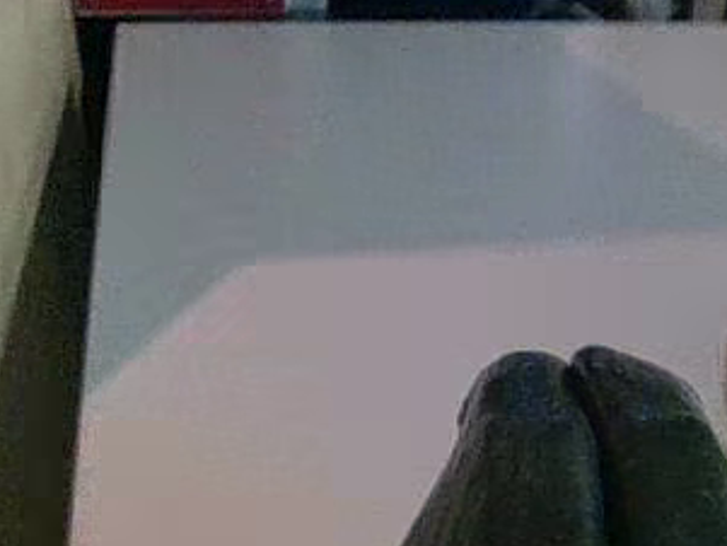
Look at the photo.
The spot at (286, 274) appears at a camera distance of 14.7 in.
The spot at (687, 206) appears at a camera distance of 17.0 in.
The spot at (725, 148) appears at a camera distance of 19.9 in.
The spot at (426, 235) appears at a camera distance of 16.0 in.
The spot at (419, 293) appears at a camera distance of 14.2 in.
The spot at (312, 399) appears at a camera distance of 11.8 in.
